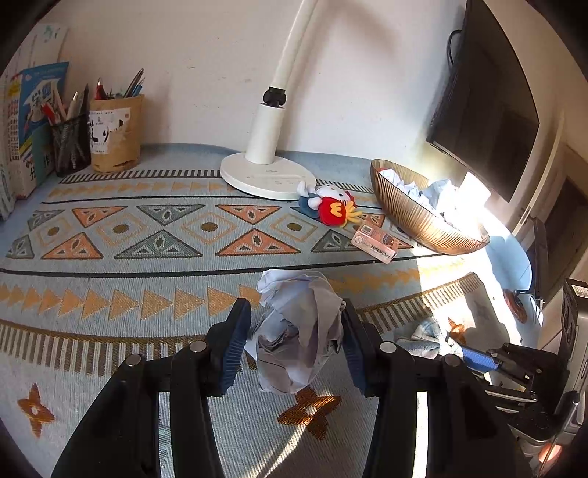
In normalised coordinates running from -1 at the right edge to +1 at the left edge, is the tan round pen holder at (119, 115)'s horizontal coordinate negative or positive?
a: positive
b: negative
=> a
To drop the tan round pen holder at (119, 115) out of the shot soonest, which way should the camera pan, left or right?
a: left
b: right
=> b
